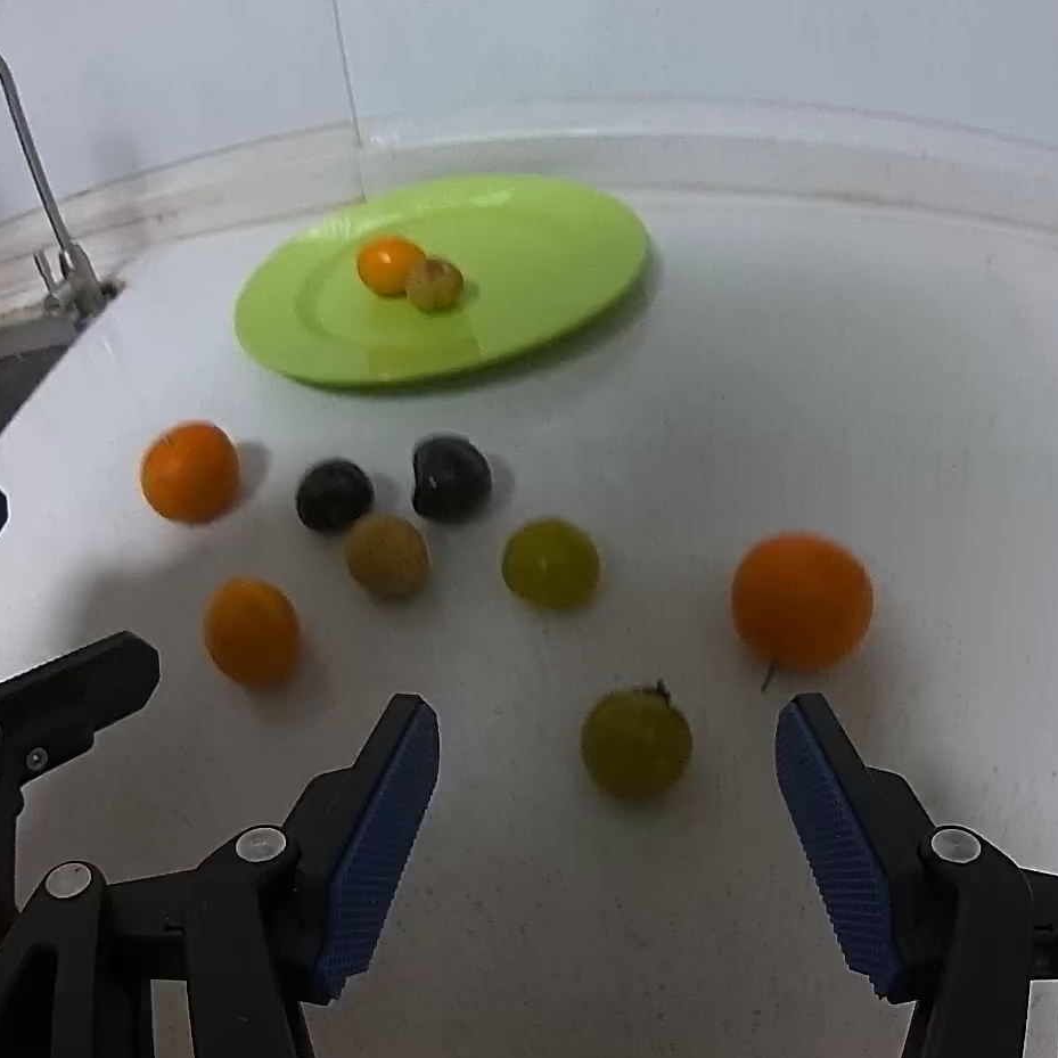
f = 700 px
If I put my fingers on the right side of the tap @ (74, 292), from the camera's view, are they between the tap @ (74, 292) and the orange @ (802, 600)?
yes

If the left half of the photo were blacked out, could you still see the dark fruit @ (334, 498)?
no

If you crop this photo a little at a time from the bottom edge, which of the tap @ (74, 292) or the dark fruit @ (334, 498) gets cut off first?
the dark fruit

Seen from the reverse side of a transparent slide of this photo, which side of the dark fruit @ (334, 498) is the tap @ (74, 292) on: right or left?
right

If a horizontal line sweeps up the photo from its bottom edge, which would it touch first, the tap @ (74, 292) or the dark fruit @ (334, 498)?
the dark fruit

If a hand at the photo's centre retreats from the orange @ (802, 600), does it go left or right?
left

